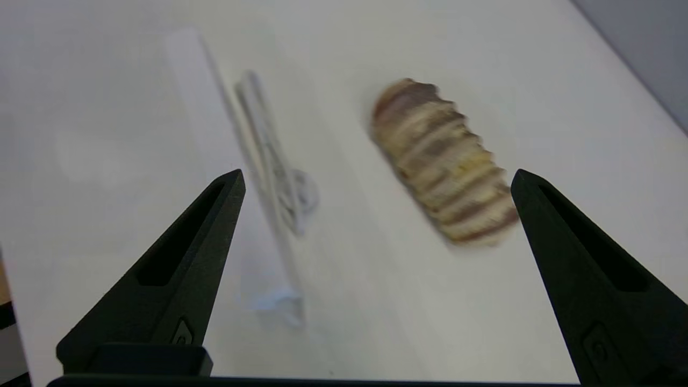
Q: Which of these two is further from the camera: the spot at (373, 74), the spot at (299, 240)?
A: the spot at (373, 74)
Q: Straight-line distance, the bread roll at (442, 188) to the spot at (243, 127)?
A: 0.182m
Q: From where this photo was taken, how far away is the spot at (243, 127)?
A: 0.316m
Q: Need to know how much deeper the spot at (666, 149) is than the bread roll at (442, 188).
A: 0.073m
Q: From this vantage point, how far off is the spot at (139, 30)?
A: 0.339m
